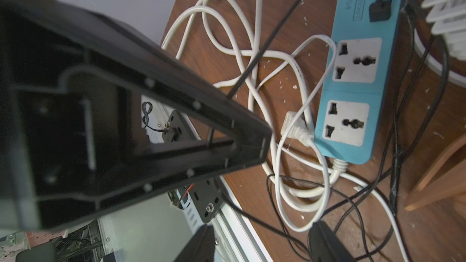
1. Does the direction the gripper faces take it within 2 cm of the white plug seen at (299, 133)?
A) No
B) Yes
A
2. What is the depth gap between the gripper fingertips and the power strip seen at (354, 87), along the approach direction only?
A) 9.4 cm
B) 16.0 cm
A
3. need to line the fingers up with the power strip seen at (354, 87), which way, left or right?
A) left
B) right
B
